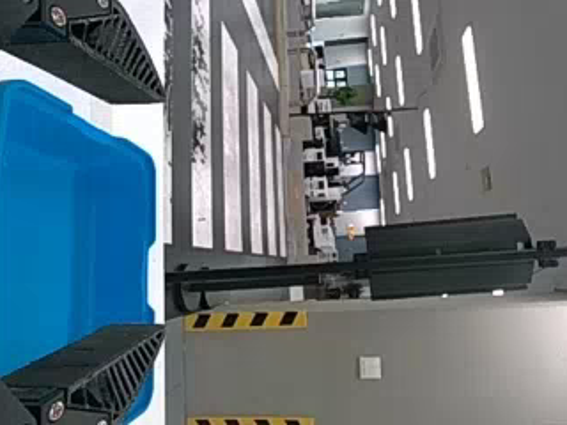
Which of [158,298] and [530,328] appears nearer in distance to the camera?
[158,298]

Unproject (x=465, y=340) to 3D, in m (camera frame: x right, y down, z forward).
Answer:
(1.079, 0.765, 2.218)

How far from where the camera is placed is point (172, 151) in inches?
100.06

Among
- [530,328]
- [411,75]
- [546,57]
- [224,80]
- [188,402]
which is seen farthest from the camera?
[411,75]

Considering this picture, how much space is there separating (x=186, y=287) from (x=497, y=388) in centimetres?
197.3

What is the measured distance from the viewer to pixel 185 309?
8.247 feet

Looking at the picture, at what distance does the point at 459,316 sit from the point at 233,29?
11.826ft

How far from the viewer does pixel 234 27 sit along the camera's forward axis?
4.219 metres

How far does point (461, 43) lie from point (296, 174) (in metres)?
3.886

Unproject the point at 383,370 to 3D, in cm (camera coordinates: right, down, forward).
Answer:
(60.2, 95.4, 227.7)

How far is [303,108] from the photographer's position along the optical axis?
7.721m

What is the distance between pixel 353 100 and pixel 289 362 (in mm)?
6235

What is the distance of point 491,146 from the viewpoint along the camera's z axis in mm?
4033

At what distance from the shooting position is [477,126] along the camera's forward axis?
14.102 feet

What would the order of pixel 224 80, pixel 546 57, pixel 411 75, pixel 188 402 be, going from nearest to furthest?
pixel 188 402, pixel 546 57, pixel 224 80, pixel 411 75

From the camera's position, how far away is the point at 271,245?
18.444ft

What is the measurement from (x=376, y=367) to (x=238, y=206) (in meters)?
2.210

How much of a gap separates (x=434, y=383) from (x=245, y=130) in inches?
127.22

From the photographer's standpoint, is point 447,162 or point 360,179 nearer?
point 447,162

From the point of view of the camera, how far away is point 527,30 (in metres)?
3.118

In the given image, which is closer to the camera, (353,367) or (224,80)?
(353,367)

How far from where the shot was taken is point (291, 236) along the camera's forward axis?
24.339 ft

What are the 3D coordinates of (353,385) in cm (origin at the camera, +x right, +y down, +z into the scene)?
(42.2, 104.2, 229.4)
